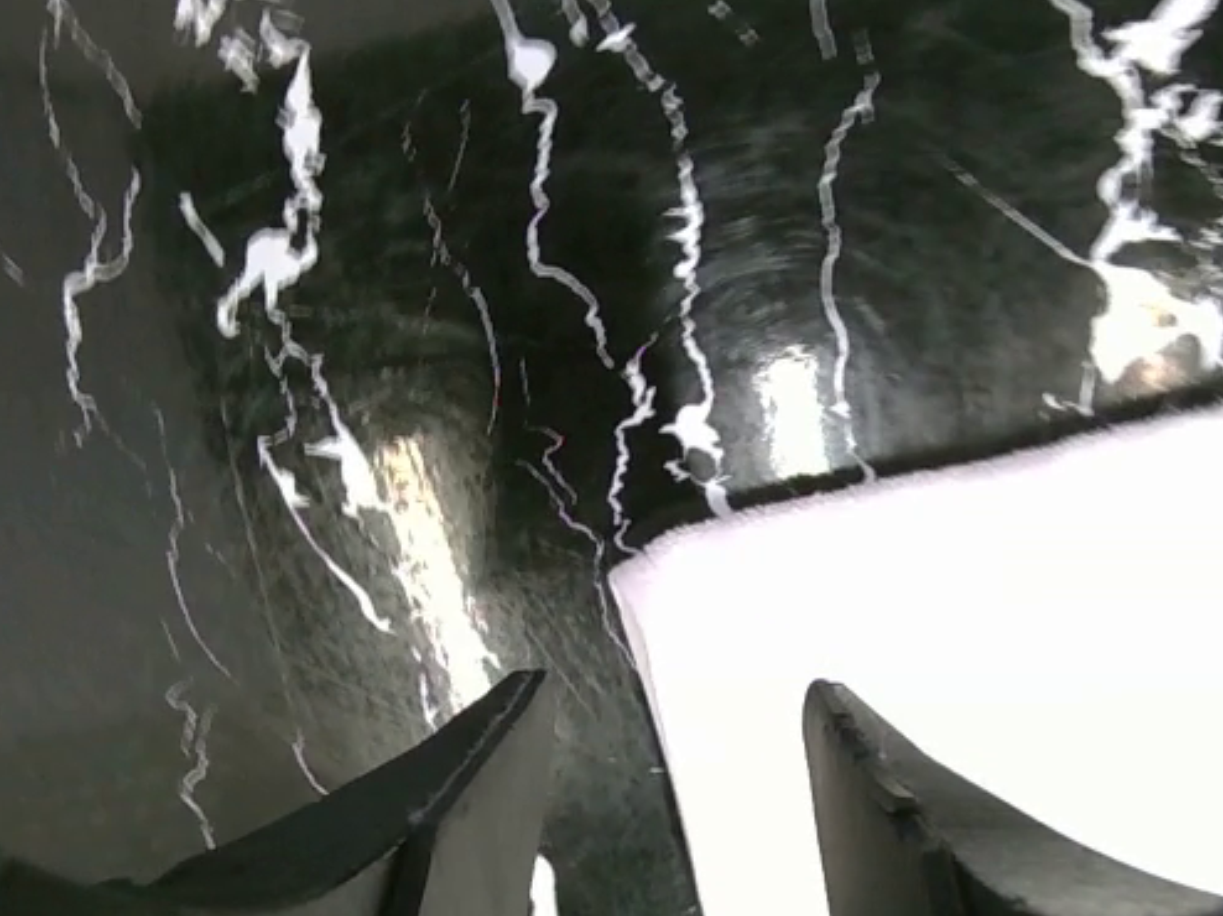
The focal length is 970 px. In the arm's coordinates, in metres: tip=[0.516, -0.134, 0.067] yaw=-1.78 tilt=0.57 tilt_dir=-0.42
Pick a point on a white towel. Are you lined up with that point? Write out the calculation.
White towel: pixel (1184, 632)
Spot straight below the gripper: (646, 594)
Offset right in the picture ~ 0.119 m
Offset up in the picture ~ -0.013 m
Picture right, in the arm's axes = (cos(yaw), sin(yaw)) = (cos(-1.78), sin(-1.78)) = (-0.208, -0.978)
Picture up, in the arm's axes = (-sin(yaw), cos(yaw)) = (0.978, -0.208)
Move = offset right * picture right + offset up * picture up = 0.119 * (-0.208, -0.978) + (-0.013) * (0.978, -0.208) = (-0.037, -0.114) m
New position = tip + move = (0.516, -0.134) + (-0.037, -0.114) = (0.479, -0.248) m
Length of the move = sqrt((-0.037)**2 + (-0.114)**2) = 0.120 m
Lined up (within 0.02 m)? 0.120 >= 0.02, so no
